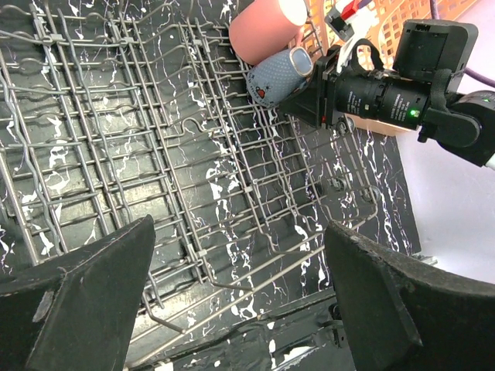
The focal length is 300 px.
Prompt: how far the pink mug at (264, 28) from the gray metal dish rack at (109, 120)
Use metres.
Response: About 0.252 m

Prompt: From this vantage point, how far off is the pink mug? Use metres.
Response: About 0.431 m

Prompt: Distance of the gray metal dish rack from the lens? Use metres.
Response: About 0.362 m

